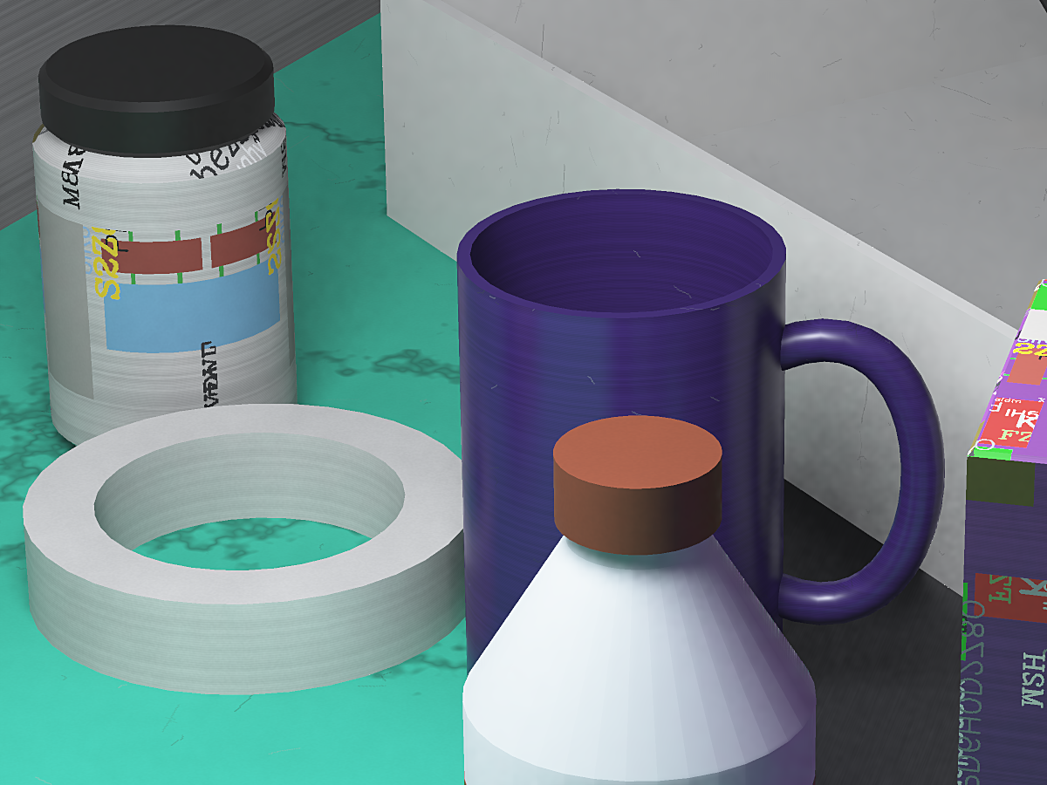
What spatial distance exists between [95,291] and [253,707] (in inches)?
5.63

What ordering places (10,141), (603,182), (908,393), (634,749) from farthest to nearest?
(10,141) > (603,182) > (908,393) > (634,749)

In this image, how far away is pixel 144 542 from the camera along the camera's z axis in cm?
110.3

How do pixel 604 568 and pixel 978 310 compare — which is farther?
pixel 978 310

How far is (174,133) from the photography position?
1098mm

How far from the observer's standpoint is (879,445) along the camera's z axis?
1.086 m

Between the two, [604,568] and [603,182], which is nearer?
[604,568]

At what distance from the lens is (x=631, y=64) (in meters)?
1.316

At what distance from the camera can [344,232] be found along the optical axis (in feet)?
4.215

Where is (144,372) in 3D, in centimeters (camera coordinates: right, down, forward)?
(-9.7, -0.5, 112.2)

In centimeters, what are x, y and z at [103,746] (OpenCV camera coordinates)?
(-9.7, 8.2, 101.0)

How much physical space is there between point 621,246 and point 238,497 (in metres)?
0.147

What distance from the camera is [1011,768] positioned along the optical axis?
28.17 inches

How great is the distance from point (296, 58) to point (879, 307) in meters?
0.615

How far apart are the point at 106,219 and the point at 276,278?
0.165 feet

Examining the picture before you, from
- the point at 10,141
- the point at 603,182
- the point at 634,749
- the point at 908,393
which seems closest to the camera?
the point at 634,749

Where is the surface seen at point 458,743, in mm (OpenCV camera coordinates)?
(-15, 81, 1008)

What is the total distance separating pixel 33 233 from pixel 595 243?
31.4 centimetres

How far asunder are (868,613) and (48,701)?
0.193m

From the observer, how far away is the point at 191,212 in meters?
1.105

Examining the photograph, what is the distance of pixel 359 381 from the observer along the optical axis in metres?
1.190

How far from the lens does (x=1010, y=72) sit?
1.385 m

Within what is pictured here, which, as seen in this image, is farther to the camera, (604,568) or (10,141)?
(10,141)
